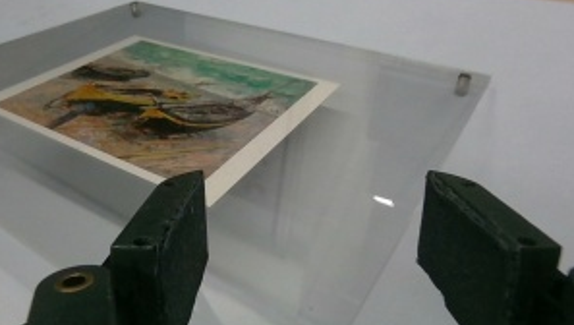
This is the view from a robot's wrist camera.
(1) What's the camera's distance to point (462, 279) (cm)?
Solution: approximately 8.4 cm
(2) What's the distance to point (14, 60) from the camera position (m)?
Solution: approximately 0.381 m
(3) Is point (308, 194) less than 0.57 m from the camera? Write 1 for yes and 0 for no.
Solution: 1
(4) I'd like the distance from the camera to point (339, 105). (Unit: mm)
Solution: approximately 279 mm
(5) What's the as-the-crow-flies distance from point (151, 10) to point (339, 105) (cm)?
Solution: approximately 23.6 cm
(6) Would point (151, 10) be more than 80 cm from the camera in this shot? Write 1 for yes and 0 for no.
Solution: 0
